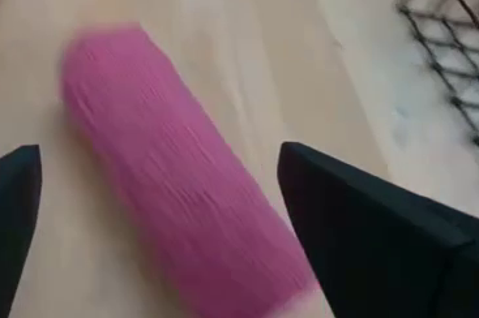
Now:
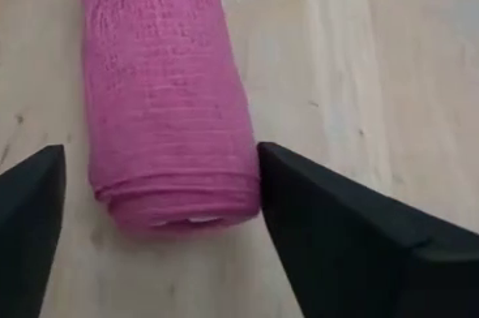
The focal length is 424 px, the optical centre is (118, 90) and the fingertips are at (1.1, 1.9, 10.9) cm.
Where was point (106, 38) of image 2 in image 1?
[111, 157]
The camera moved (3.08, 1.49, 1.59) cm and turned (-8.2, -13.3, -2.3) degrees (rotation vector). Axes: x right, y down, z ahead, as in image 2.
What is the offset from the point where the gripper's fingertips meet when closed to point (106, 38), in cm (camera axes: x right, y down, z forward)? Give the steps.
In image 1: (111, 157)
Lens distortion: small
Corrected for the turn = (111, 157) rotated by (8.2, 13.3, 2.3) degrees = (209, 98)
Shift in x = 209 - 106 = 103 px
Pixels from centre = 209 - 118 = 91 px
Depth = (focal length · move right - pixels from centre · move ahead) / shift = (424 · 3.08 - 91 · 1.59) / 103 = (1305.92 - 144.69) / 103 = 1161.23 / 103 = 11.3 cm
Right of the camera = (x - centre x) · depth / focal length = (106 - 118) · 11.3 / 424 = -0.3 cm
Down from the camera = (y - centre y) · depth / focal length = (38 - 90) · 11.3 / 424 = -1.4 cm
Offset = (right, down, depth) - fingertips = (-0.3, -1.4, 11.3) - (1.1, 1.9, 10.9) = (-1.4, -3.3, 0.4) cm
Would closing now pinch that exact spot? no
